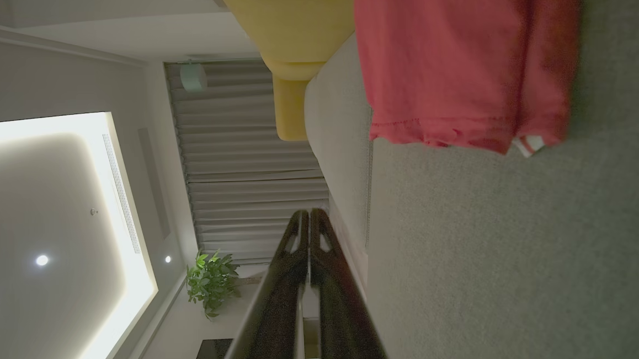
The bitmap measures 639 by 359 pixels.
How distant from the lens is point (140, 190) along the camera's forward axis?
127.42 inches

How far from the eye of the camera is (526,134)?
12.1 centimetres

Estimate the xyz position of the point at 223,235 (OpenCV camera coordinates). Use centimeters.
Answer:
(-150.6, 88.1, 414.1)

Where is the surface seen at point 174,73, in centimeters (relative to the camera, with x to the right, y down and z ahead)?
(-186.7, -136.1, 346.9)

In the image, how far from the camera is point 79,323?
228.3 centimetres

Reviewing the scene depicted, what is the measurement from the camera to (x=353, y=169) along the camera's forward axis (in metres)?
0.650

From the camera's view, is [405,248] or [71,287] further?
[71,287]

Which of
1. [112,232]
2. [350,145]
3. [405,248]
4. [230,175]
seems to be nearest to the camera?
[405,248]

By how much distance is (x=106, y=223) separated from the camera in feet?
9.105

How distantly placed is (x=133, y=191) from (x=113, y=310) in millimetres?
1346

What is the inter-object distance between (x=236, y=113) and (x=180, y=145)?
908 millimetres

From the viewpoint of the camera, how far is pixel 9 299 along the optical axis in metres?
1.691

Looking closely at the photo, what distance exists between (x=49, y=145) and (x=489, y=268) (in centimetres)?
312.8

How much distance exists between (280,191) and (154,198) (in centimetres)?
170.8

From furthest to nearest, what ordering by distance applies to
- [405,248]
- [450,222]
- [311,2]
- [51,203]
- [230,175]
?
[230,175], [51,203], [311,2], [405,248], [450,222]

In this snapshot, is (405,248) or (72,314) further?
(72,314)

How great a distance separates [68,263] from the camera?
88.63 inches

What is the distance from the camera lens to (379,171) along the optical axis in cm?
36.5

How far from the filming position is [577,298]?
4.44 inches

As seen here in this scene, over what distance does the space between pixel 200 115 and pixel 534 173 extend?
157.14 inches

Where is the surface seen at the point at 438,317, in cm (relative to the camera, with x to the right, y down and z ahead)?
(9.5, 11.0, 21.2)

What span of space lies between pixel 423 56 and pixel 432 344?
22.1cm

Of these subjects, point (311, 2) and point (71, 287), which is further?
point (71, 287)
